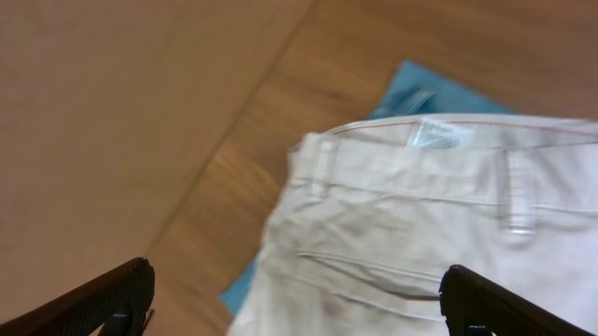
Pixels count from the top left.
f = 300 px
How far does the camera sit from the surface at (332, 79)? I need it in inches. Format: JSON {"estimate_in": 14.0}
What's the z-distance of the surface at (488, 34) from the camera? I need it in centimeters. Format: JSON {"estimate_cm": 31.0}
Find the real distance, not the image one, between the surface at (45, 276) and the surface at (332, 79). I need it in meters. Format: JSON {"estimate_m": 0.419}
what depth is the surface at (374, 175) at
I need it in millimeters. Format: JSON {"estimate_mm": 239}
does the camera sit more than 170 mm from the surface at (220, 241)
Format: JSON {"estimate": true}
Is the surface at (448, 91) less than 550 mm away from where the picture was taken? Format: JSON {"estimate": true}
